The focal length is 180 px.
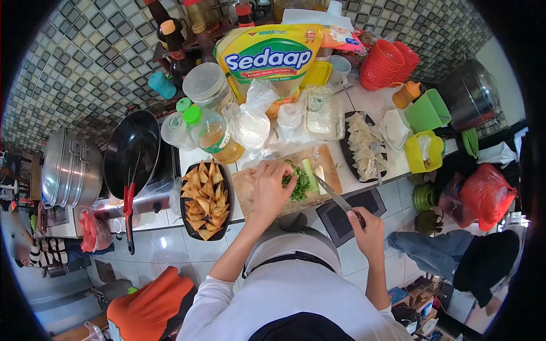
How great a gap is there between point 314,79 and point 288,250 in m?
0.48

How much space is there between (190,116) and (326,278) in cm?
36.6

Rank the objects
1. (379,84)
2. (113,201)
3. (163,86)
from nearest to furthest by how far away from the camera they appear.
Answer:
1. (163,86)
2. (379,84)
3. (113,201)

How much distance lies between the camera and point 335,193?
0.35 meters

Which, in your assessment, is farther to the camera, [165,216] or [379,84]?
[165,216]

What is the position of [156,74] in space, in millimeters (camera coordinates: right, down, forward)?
(-289, -268, 337)

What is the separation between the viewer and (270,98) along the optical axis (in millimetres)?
285

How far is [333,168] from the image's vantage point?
40.8cm

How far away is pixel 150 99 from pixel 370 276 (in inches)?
39.32

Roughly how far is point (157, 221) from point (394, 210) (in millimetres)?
1836

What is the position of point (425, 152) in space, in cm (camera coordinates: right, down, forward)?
(49.5, -7.3, 36.9)

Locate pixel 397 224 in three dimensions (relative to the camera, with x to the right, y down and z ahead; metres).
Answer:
(1.256, 0.466, 1.268)

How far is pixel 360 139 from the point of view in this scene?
17.78 inches

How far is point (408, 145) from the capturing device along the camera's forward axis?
16.77 inches

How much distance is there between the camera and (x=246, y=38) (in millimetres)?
238

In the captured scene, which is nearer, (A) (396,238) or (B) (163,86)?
(B) (163,86)

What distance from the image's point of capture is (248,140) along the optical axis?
1.325ft

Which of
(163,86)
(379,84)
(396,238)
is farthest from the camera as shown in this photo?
(396,238)

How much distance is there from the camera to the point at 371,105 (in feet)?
1.62

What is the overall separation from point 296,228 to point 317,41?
120.5cm

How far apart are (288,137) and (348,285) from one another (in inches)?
15.49

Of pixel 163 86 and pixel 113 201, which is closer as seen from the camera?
pixel 163 86

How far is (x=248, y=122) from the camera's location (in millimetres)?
380
